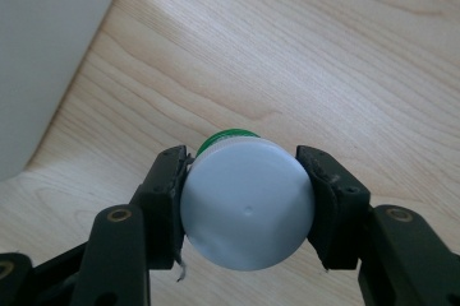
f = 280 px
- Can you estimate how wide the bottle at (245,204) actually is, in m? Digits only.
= 0.040
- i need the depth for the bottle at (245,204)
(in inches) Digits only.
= 3.3
